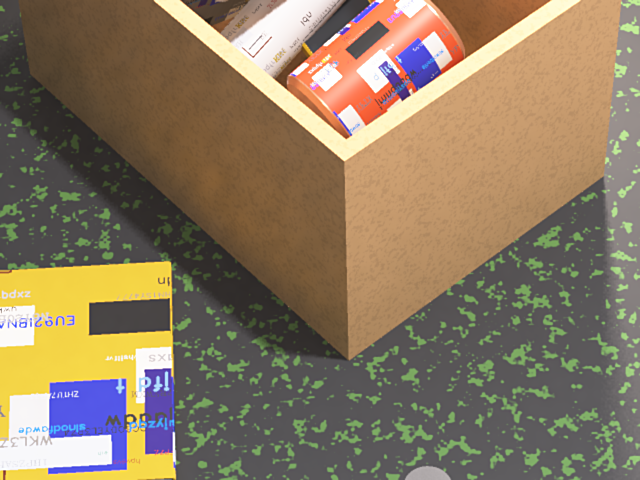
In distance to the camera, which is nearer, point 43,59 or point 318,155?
point 318,155

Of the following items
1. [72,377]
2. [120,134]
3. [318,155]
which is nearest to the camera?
[318,155]

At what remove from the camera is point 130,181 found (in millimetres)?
1946

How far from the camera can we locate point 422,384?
1.820 metres

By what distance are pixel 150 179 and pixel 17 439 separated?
256mm

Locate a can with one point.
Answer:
(376, 63)

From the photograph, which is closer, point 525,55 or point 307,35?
point 525,55

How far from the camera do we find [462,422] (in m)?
1.798

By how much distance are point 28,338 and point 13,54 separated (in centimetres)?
29.3

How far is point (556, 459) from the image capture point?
177.7 centimetres

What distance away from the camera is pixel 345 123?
5.771 ft

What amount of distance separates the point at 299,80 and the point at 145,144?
189 millimetres

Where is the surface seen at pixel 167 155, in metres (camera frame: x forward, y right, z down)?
(1.890, -0.113, -0.063)

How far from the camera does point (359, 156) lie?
65.86 inches

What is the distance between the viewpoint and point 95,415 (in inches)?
70.76

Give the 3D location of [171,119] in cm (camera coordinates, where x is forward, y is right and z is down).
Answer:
(184.8, -10.8, -8.7)

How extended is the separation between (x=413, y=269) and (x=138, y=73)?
0.807 feet

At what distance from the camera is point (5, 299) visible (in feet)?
6.117
